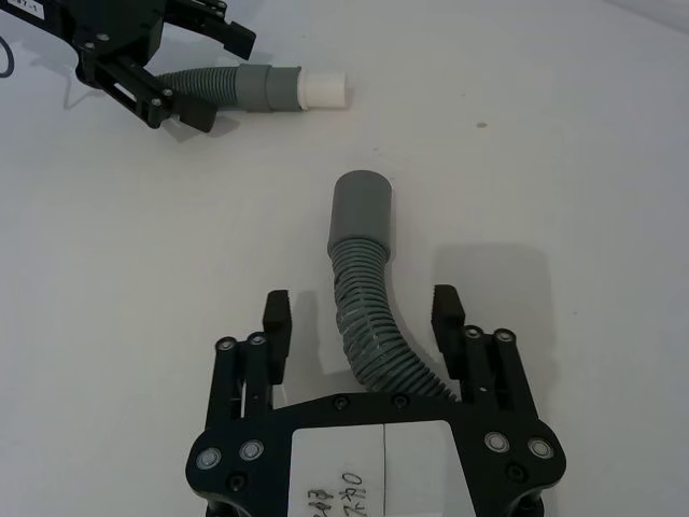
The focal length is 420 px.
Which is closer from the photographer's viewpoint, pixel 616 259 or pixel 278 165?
pixel 616 259

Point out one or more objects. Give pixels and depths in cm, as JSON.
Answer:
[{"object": "curved hose", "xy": [360, 221], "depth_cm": 16.8}]

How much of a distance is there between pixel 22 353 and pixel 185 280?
0.083 m

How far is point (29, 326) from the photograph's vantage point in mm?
204

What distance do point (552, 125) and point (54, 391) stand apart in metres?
0.266

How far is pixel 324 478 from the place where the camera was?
0.097 metres

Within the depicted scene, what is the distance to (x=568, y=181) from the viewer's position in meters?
0.193

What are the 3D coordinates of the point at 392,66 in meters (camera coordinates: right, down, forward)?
(0.028, -0.117, 0.257)

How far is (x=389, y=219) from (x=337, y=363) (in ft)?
0.205

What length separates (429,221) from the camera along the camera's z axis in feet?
0.640

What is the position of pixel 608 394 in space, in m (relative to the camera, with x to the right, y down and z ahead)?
(0.091, 0.047, 0.146)

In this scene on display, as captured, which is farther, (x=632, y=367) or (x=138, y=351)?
(x=138, y=351)

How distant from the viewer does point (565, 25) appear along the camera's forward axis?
0.248 metres

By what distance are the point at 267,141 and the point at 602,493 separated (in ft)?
0.717

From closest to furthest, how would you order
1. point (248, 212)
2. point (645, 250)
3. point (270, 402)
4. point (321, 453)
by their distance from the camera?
1. point (321, 453)
2. point (270, 402)
3. point (645, 250)
4. point (248, 212)

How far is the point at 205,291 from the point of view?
19.7 centimetres

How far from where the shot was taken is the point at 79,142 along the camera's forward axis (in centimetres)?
27.4

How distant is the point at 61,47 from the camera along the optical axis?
0.342 m
